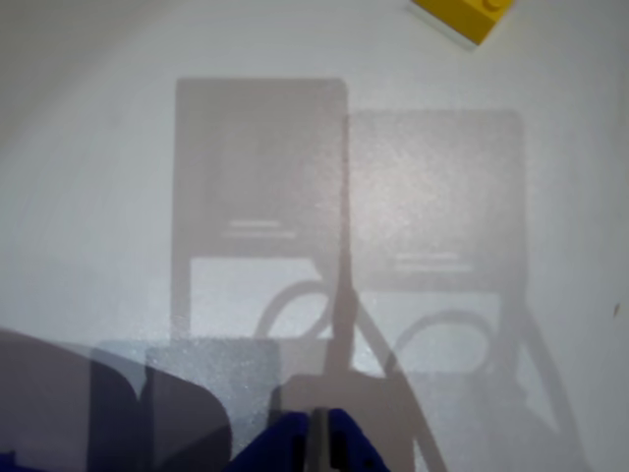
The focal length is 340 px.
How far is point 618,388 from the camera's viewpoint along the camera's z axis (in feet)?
0.293

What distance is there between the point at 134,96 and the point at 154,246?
0.135ft

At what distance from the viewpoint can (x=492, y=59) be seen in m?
0.094

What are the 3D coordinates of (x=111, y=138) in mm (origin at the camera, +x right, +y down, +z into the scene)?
(-54, -28, 92)

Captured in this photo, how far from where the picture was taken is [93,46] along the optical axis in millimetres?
93

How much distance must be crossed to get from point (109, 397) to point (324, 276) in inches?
2.56

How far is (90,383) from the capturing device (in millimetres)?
90

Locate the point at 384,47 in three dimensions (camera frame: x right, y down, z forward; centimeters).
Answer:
(2.0, -5.4, 9.5)

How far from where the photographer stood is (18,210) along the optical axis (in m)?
0.090

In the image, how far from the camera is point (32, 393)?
0.090 metres

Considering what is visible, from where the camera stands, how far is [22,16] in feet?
0.307

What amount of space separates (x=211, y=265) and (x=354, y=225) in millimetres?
40

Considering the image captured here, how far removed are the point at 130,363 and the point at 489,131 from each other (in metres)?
0.115

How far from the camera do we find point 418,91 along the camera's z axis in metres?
0.094

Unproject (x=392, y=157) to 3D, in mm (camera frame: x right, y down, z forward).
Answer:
(22, -23, 93)

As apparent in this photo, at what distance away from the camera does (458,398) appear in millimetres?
89

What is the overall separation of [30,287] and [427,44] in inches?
4.91

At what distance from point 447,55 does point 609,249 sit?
69 mm
